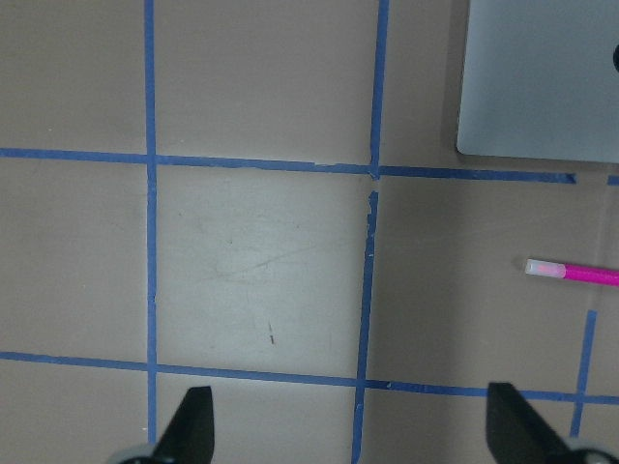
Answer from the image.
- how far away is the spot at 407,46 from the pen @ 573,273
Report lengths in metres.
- Approximately 0.287 metres
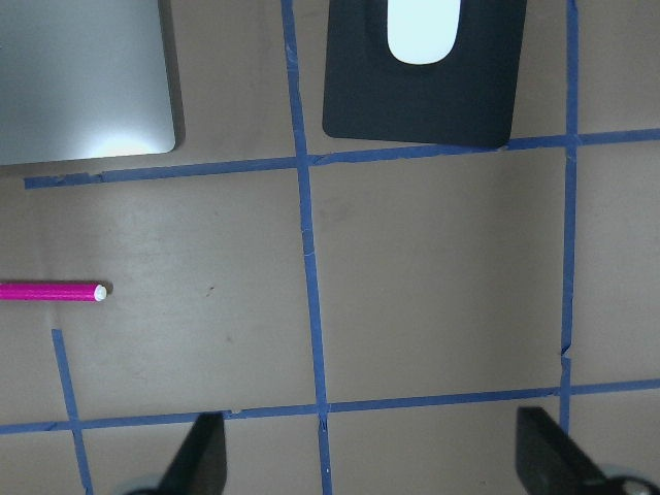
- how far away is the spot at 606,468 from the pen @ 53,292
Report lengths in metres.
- Approximately 0.568 metres
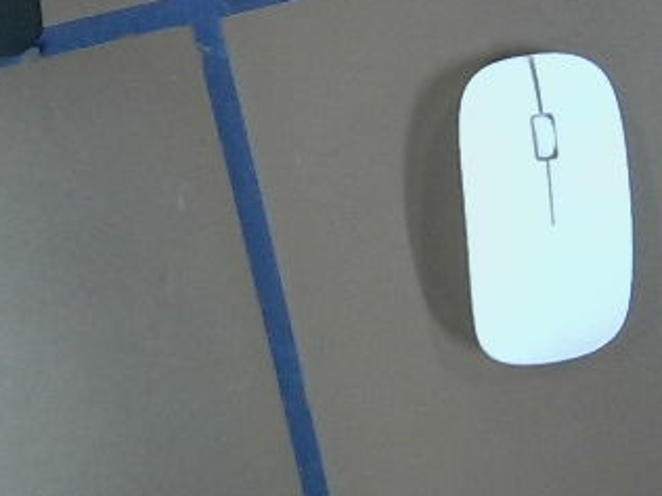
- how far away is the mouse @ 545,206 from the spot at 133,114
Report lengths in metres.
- Approximately 0.146 metres
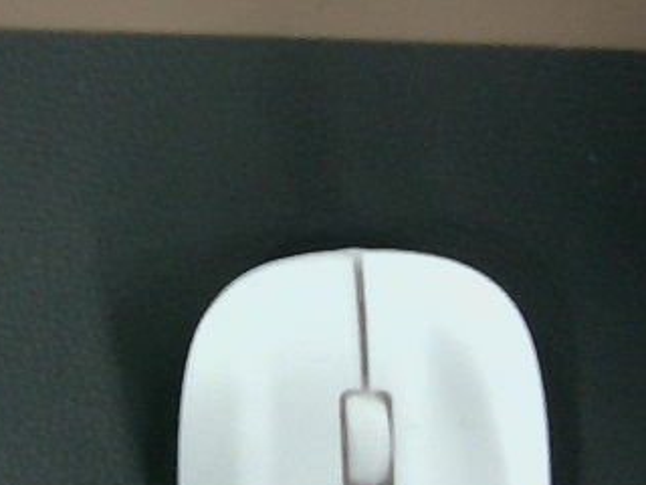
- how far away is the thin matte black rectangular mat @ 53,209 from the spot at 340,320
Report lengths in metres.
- Approximately 0.050 metres
